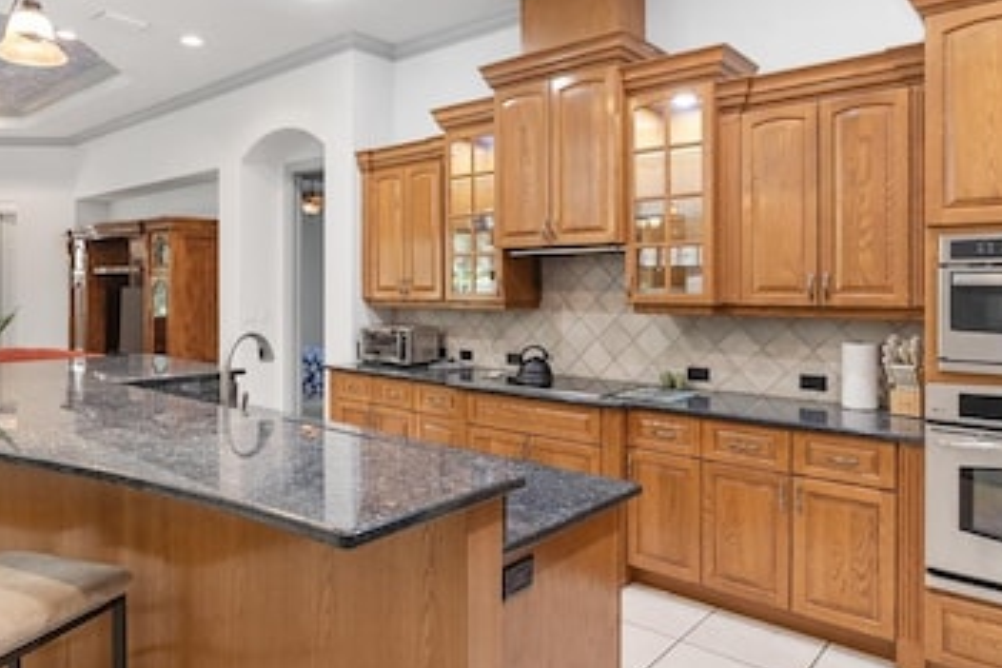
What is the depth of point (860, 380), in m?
3.062
